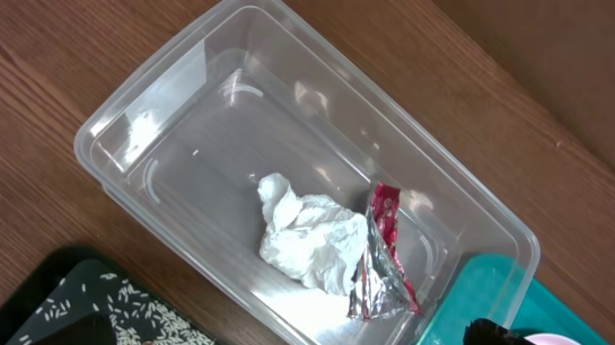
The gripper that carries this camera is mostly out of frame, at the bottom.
| fingertip distance (the pale pink round plate seen at (554, 343)) | 16.4 inches |
| fingertip distance (the tissue seen at (316, 231)) | 8.7 inches |
